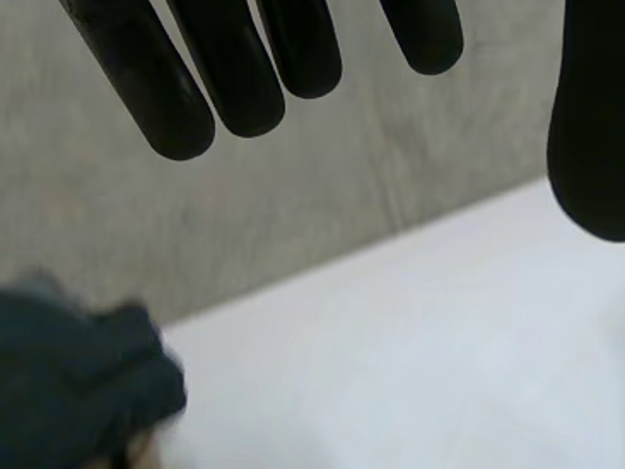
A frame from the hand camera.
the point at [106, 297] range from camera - 27 inches.
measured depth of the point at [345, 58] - 26 inches.
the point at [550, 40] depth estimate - 28 inches.
